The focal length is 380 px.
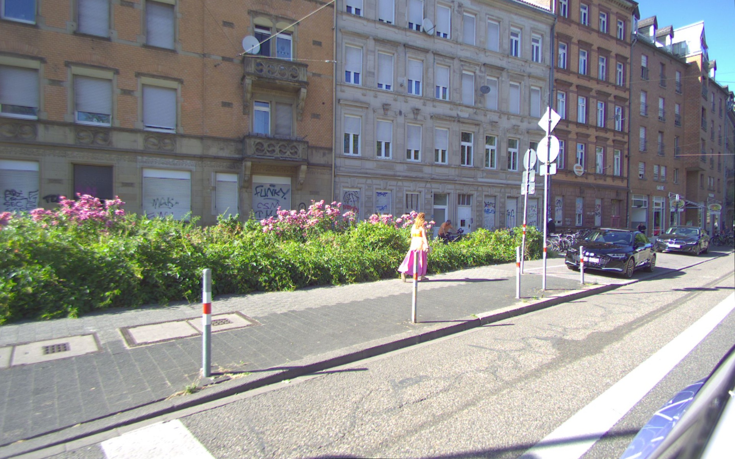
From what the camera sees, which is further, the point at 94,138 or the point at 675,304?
the point at 94,138

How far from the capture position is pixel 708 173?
3681cm

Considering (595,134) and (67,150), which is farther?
(595,134)

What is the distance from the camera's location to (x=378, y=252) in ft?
33.5

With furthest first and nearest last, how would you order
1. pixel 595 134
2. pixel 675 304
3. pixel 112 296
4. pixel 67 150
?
pixel 595 134, pixel 67 150, pixel 675 304, pixel 112 296

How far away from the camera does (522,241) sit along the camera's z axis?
15622mm

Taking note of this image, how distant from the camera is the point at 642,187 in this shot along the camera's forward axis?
2993 cm

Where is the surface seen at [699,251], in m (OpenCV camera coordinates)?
(17.94, 1.38, 20.22)

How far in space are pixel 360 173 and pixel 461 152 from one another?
6.69 m

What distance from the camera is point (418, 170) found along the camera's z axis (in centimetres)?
2092

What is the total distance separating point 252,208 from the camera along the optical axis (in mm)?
17454

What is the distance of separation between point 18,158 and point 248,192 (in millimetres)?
8193

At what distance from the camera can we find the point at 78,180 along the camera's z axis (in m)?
14.9

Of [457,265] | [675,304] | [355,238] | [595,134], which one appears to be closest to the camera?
[675,304]

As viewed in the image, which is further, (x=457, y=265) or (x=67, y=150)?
(x=67, y=150)

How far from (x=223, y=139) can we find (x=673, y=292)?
53.7 ft

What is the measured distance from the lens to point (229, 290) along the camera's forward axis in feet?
24.4

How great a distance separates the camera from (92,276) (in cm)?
610

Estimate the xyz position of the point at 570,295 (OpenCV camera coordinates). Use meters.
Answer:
(4.39, 1.42, 8.03)

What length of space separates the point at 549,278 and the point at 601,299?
82.0 inches

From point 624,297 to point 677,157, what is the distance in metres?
33.3

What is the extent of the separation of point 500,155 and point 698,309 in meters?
17.5

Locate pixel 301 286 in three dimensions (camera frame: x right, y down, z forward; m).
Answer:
(-1.30, 1.25, 8.11)
